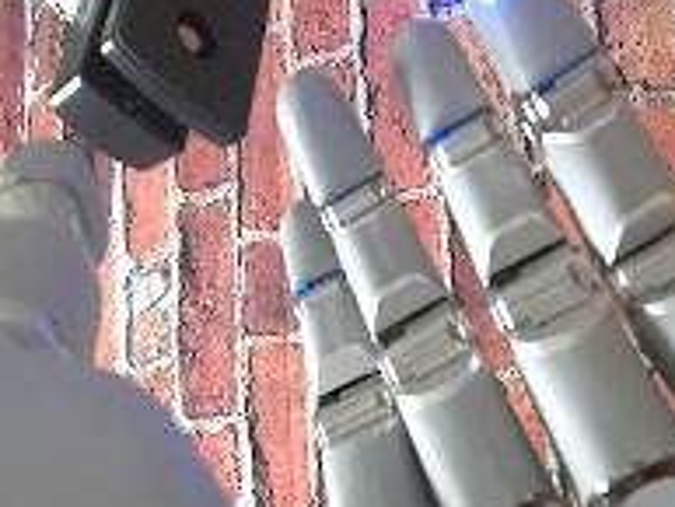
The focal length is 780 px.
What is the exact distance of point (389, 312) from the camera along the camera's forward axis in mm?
125

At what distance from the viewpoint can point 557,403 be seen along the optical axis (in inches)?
4.09

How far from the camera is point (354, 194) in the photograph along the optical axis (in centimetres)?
13.7

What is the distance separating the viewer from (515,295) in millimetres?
112

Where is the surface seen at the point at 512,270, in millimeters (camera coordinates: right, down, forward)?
(26, 3, 113)

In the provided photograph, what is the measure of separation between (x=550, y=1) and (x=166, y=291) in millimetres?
683

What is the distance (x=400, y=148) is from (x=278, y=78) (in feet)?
0.495

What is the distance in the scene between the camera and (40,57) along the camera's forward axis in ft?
3.001

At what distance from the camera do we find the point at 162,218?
78.9cm

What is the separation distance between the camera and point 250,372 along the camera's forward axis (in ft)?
2.316

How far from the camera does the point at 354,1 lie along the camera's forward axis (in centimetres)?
74.8

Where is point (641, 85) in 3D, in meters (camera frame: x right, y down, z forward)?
(0.241, -0.119, 0.617)

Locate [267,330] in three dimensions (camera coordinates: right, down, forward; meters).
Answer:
(-0.062, 0.067, 0.709)

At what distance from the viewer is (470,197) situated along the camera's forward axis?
119 mm
